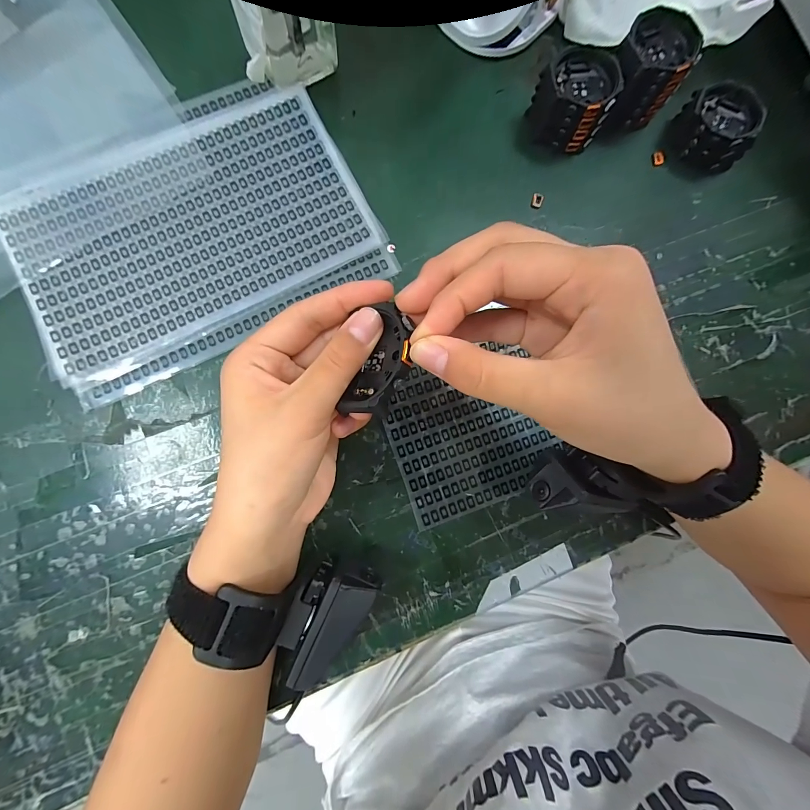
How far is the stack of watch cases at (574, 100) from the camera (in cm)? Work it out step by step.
Opposite edges: (599, 50), (545, 147)
True span ≈ 8.3 cm
Span in the image = sqrt((599 - 545)^2 + (147 - 50)^2) = 111 px
Focal length ≈ 350 px
Distance = focal length * true span / span in the image = 350 * 8.3 / 111 = 26.2 cm
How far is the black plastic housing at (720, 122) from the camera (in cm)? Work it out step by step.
Opposite edges: (749, 86), (683, 167)
True span ≈ 8.1 cm
Span in the image = sqrt((749 - 683)^2 + (167 - 86)^2) = 104 px
Distance = focal length * true span / span in the image = 350 * 8.1 / 104 = 27.3 cm
